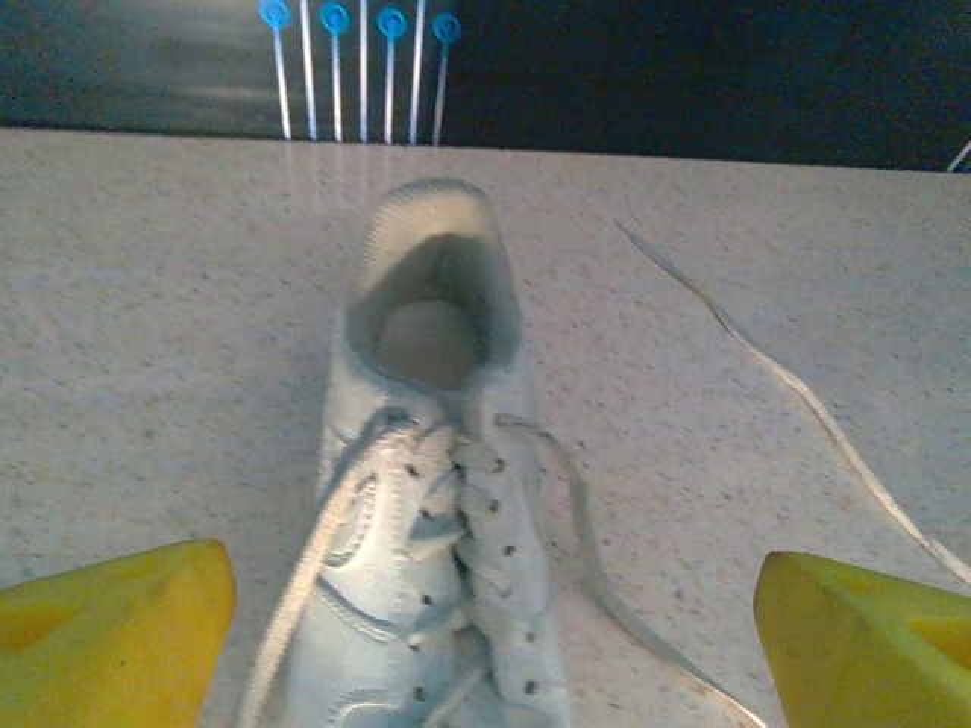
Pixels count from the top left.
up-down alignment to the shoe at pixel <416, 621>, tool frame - Down: 7.6 centimeters
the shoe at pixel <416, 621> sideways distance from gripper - Left: 2.3 centimeters
